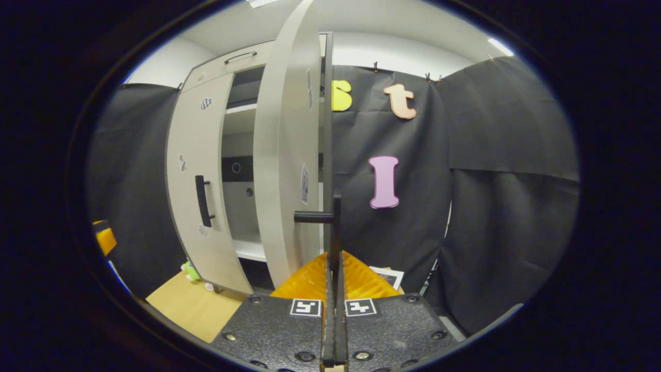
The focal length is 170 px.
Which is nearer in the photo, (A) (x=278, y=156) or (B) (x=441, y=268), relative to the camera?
(A) (x=278, y=156)

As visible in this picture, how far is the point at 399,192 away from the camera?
0.862 m

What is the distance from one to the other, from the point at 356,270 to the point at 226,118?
49.0 cm

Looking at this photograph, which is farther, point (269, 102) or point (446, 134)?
point (446, 134)

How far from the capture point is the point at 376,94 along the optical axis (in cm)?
78.9

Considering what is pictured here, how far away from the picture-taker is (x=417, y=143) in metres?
0.809

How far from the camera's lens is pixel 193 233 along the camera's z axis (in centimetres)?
36.8

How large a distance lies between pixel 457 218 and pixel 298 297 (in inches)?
41.66

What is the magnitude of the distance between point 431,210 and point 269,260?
3.315 ft

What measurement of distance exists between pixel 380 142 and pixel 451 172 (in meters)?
0.496

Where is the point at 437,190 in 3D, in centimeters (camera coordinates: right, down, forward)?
(62.4, 0.4, 84.4)

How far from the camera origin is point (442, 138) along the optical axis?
0.791 meters

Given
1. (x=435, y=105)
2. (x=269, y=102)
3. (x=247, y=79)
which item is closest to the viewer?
(x=269, y=102)

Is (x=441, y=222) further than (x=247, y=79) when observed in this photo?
Yes

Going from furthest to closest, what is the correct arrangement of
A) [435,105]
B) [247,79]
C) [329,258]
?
[435,105]
[247,79]
[329,258]

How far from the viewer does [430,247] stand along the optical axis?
90.9 centimetres

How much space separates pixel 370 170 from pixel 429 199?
1.366ft

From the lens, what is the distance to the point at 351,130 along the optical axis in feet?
2.714

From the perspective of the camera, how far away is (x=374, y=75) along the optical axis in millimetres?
780

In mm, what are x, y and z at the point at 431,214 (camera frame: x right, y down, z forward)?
(609, 165, 870)

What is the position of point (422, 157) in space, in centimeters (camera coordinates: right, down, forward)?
(51.4, -21.2, 82.3)

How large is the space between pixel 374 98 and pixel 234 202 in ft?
3.198

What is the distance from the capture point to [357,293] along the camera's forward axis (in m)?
0.073
